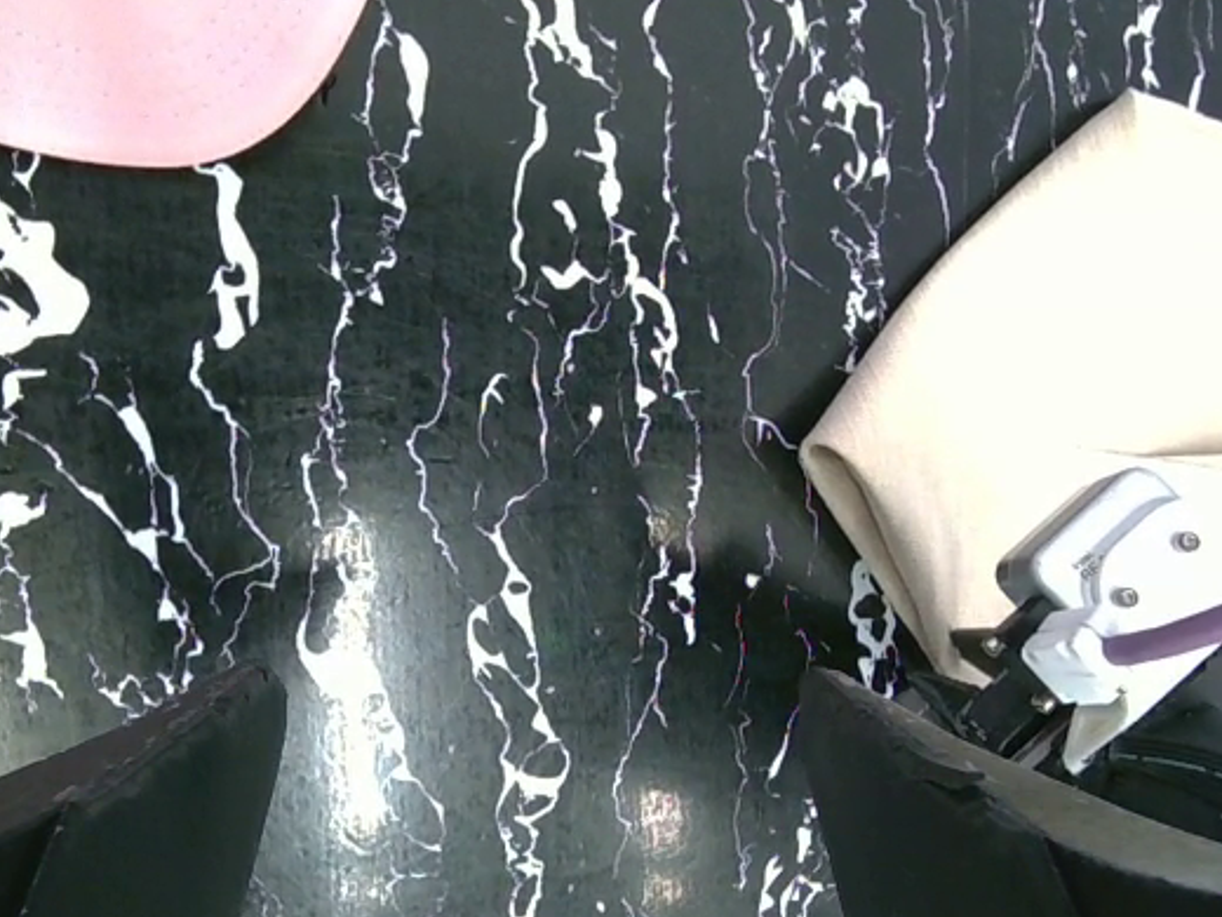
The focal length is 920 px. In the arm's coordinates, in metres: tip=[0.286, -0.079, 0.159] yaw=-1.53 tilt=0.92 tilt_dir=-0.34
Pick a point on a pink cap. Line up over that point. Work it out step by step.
Pink cap: pixel (113, 76)
Spot straight below the gripper: (338, 607)
Gap right in the image ≈ -0.063 m
Gap up in the image ≈ 0.139 m
Image right, in the arm's axes = (cos(yaw), sin(yaw)) = (cos(-1.53), sin(-1.53)) = (0.041, -0.999)
Image up, in the arm's axes = (-sin(yaw), cos(yaw)) = (0.999, 0.041)
Move = gap right * image right + gap up * image up = -0.063 * (0.041, -0.999) + 0.139 * (0.999, 0.041) = (0.136, 0.069) m
New position = tip + move = (0.286, -0.079) + (0.136, 0.069) = (0.422, -0.010) m
Distance to move = sqrt(0.136^2 + 0.069^2) = 0.153 m
Lined up before the move (within 0.02 m)? 0.153 >= 0.02, so no
